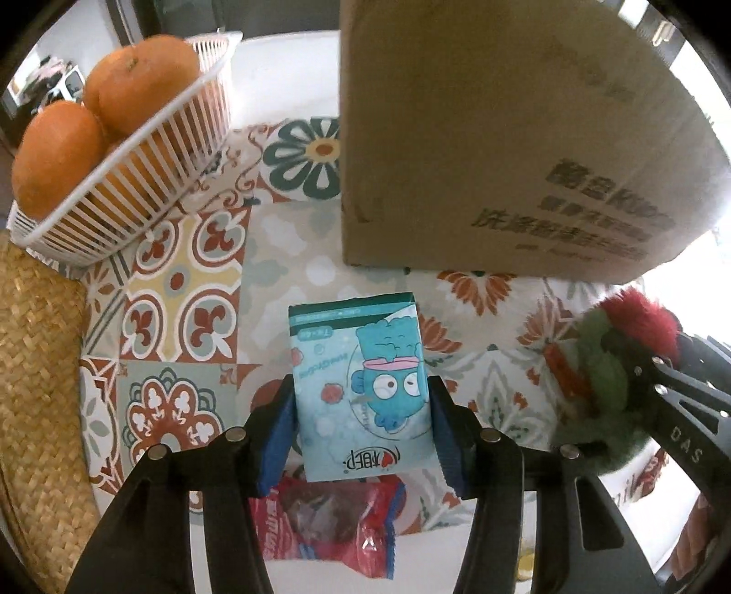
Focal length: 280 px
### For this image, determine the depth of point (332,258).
6.1 inches.

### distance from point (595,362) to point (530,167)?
5.1 inches.

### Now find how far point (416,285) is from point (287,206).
3.7 inches.

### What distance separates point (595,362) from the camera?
4.9 inches.

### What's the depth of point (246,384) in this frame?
5.3 inches.

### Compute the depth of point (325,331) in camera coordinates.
4.2 inches.

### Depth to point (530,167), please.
2.7 inches.

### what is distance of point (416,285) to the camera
6.0 inches.

